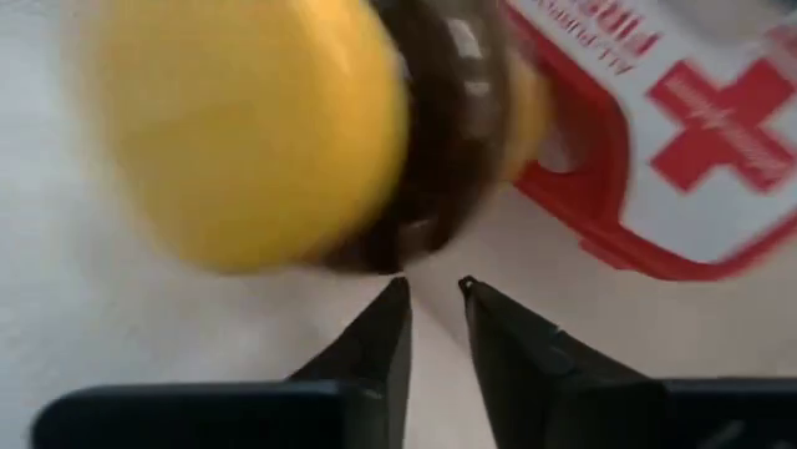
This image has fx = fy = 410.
Should the jaws be shifted right to match up with the red first-aid case located at column 673, row 125? Reply YES or NO. Answer: YES
Should the jaws be shifted right to match up with the amber jar located at column 250, row 139? Reply YES or NO. Answer: NO
How far in front of the tool tip does the red first-aid case located at column 673, row 125 sit along the approach axis, ignoring sideways offset? Tell me briefly. Answer: Approx. 0.063 metres.
How far away does the amber jar located at column 250, row 139 sit from the point where this was shot? Tell me briefly. Answer: 0.063 metres.
